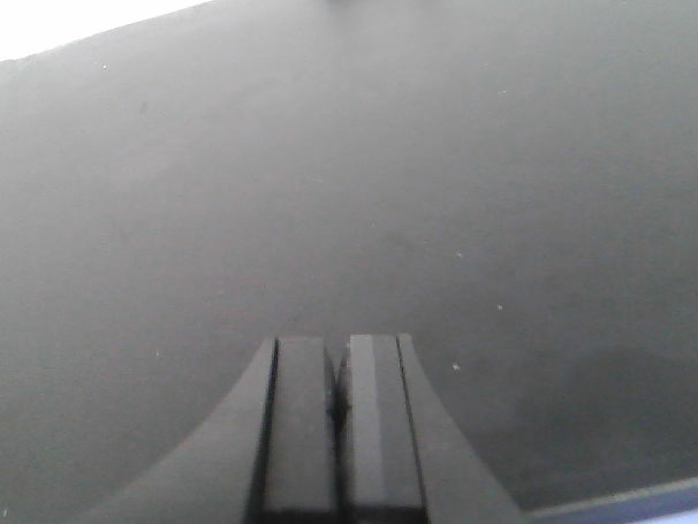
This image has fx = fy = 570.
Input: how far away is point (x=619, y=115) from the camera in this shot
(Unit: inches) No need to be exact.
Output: around 14 inches
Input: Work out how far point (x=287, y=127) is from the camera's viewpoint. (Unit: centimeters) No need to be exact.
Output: around 46 centimeters
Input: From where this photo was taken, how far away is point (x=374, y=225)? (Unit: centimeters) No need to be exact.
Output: around 34 centimeters
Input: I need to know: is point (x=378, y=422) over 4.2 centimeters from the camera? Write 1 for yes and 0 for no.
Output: 1
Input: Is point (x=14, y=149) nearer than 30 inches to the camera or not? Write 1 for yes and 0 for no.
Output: 1
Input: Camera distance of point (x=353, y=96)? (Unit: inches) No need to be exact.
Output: around 19 inches
